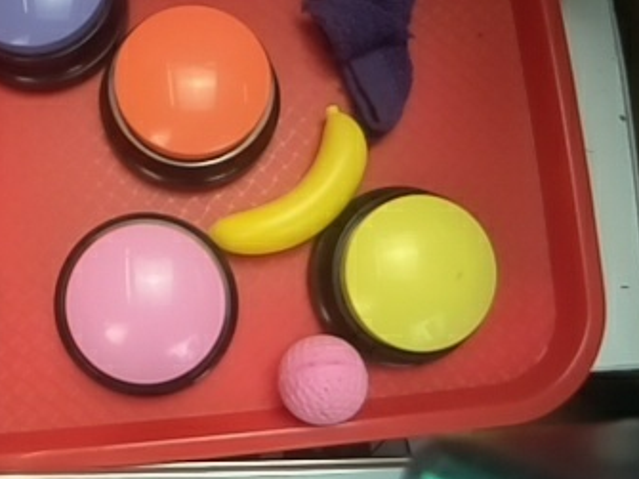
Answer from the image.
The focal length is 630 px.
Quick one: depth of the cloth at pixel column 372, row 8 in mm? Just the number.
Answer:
326
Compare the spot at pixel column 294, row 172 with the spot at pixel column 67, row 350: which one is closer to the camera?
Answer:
spot at pixel column 67, row 350
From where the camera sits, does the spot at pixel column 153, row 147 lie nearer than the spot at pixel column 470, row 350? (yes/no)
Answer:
yes
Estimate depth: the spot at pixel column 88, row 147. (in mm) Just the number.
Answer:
304
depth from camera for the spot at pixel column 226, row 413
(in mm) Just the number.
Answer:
295
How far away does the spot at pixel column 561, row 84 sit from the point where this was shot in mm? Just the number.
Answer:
353
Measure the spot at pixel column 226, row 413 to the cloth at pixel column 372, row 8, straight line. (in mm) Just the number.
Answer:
208
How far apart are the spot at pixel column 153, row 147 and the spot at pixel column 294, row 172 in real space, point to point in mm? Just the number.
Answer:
75
